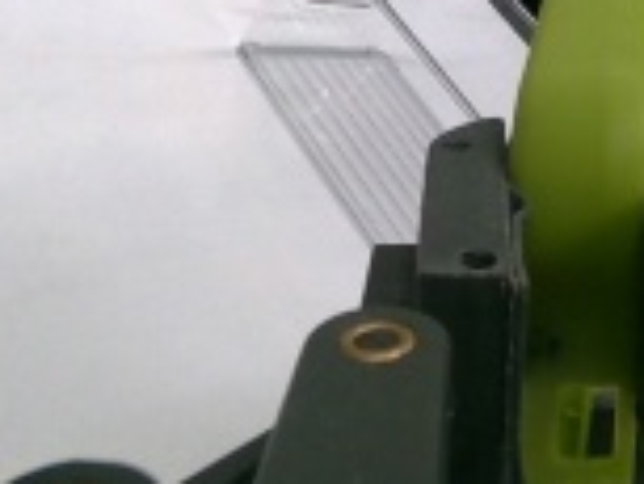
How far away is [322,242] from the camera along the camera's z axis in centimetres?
34.2

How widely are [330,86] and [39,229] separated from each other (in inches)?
6.33

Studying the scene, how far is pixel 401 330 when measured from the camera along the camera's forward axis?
73mm

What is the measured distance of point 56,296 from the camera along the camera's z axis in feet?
0.90

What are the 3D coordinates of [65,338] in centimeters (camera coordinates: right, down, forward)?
(-6.8, 2.5, 26.6)

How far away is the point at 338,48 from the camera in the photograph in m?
0.38

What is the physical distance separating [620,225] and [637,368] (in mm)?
15

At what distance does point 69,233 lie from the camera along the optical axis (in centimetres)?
29.1

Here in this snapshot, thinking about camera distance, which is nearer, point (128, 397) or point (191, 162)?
point (128, 397)

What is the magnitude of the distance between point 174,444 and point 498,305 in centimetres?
19.6

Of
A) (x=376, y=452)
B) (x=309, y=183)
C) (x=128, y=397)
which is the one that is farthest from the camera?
(x=309, y=183)

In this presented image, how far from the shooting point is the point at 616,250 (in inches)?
3.40

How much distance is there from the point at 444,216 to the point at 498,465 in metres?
0.02

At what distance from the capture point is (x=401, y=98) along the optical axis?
0.38 meters

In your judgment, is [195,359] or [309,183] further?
[309,183]

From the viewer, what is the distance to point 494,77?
1.665ft

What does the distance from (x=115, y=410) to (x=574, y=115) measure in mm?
195

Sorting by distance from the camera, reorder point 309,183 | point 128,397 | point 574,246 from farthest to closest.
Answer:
point 309,183
point 128,397
point 574,246

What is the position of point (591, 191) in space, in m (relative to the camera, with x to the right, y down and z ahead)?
(0.026, -0.005, 0.087)

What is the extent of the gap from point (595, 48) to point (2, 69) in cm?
27.2

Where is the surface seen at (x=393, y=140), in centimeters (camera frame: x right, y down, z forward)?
(3.3, -4.5, 40.6)

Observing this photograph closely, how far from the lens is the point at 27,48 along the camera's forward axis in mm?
340

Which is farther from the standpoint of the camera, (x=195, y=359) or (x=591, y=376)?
(x=195, y=359)
